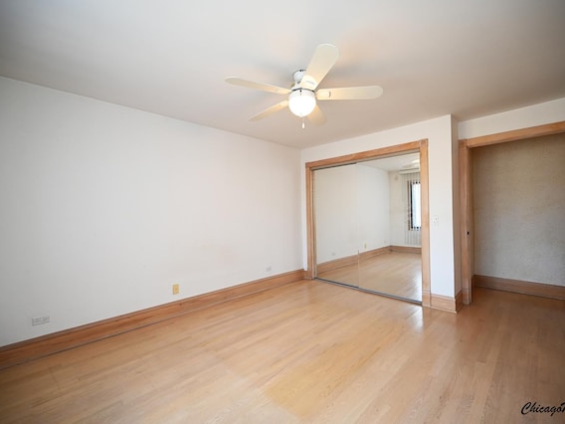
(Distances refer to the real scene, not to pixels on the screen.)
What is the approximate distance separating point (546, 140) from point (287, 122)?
3.75 metres

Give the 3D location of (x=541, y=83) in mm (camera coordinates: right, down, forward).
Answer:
(2459, -1223, 2483)

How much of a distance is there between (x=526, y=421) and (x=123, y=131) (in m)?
4.08

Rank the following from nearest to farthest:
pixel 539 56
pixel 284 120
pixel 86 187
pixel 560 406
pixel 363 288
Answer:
pixel 560 406 < pixel 539 56 < pixel 86 187 < pixel 284 120 < pixel 363 288

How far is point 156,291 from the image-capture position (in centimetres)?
306

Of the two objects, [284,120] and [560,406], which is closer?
[560,406]

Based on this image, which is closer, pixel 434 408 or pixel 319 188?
pixel 434 408

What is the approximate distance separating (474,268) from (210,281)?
14.0 ft

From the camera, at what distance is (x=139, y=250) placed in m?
2.95

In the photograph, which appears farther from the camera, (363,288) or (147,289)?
(363,288)

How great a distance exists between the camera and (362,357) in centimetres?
225

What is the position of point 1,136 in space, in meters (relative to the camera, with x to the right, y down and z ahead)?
(-2.42, -0.65, 2.20)

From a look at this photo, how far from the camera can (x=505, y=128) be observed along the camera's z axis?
322 cm

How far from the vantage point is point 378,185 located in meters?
4.52

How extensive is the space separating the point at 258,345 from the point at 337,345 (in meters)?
0.76

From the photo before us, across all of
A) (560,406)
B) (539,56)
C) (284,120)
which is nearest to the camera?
(560,406)

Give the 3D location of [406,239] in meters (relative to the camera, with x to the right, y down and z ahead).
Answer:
(2.08, 0.46, 4.36)

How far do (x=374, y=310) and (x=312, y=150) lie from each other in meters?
2.92

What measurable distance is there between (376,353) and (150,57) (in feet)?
10.0

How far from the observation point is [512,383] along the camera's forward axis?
188 cm

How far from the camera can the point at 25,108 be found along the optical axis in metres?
2.30

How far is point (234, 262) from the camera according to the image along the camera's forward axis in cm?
387

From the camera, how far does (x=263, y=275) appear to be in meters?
4.28
